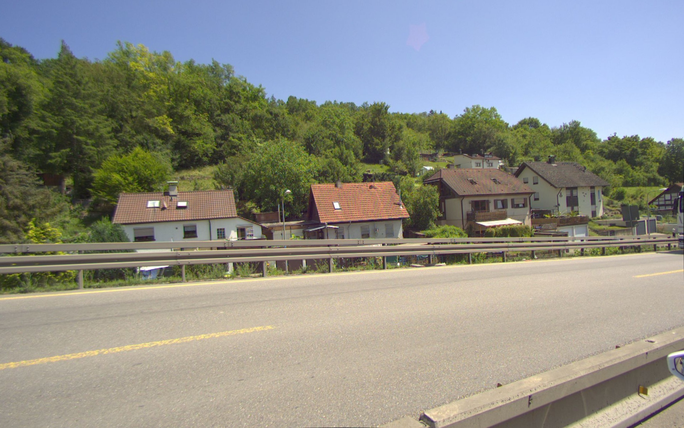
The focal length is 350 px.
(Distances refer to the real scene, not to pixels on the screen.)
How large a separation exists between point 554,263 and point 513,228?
106 ft

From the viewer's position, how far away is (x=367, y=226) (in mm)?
40632

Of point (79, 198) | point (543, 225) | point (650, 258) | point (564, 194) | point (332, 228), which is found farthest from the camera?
point (564, 194)

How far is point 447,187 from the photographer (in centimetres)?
4570

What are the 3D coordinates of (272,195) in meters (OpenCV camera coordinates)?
(-9.65, -2.73, 46.83)

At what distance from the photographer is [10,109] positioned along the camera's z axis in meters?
53.5

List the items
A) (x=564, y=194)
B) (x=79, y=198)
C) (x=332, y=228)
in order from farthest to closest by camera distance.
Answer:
(x=564, y=194), (x=79, y=198), (x=332, y=228)

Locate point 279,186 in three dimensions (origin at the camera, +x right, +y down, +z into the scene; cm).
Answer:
(-878, -389, 4717)

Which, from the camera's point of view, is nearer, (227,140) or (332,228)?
(332,228)

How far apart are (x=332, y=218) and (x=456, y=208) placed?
1618 centimetres

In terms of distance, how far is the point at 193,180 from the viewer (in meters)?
48.6

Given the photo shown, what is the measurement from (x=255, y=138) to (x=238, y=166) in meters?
13.0

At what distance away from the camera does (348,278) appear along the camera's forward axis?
8.66m

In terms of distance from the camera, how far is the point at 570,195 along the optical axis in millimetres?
61342

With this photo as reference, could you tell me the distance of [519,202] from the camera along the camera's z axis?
49144 mm

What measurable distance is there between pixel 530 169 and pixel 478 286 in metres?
63.9

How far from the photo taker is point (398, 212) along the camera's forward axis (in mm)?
41005

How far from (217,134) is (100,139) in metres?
25.6

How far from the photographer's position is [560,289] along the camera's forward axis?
296 inches

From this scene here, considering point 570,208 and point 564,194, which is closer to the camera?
point 570,208

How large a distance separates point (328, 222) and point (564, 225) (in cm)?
3452

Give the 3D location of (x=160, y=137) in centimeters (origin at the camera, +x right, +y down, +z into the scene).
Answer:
(-3315, -1377, 6331)
